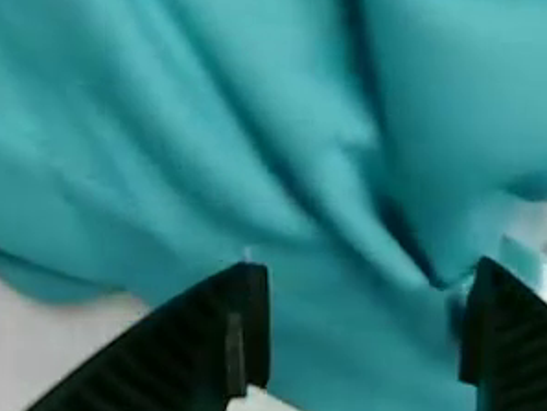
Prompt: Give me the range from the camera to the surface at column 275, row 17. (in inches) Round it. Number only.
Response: 5

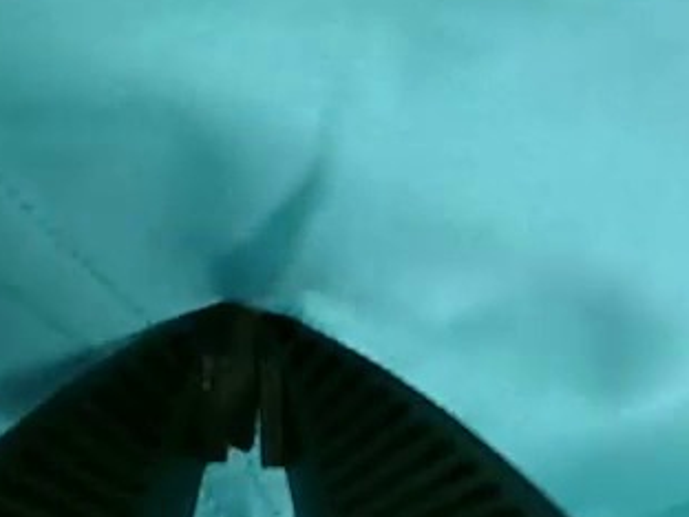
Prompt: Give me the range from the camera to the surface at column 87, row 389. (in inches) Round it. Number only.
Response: 4

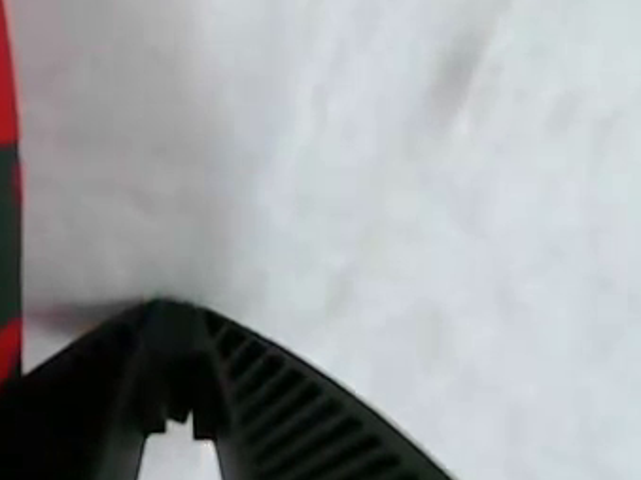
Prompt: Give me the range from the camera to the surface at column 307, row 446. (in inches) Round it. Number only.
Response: 4

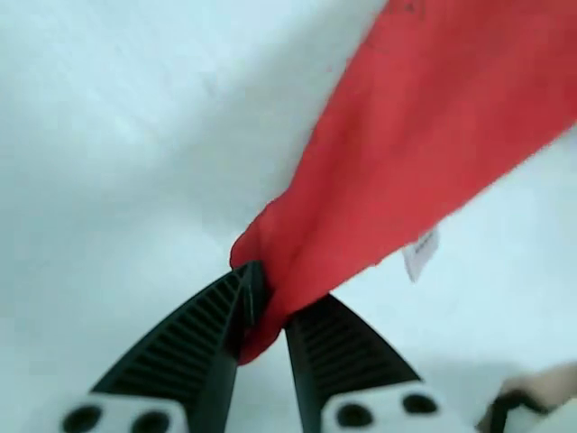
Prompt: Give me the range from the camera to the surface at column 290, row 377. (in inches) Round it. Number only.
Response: 9

